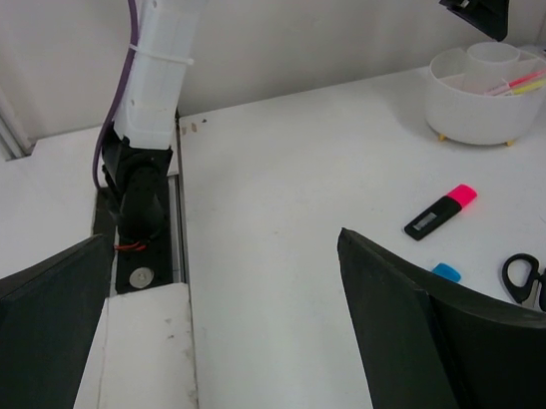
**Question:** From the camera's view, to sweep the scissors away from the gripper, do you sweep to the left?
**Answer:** No.

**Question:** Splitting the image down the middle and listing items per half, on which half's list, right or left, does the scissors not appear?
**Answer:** Left.

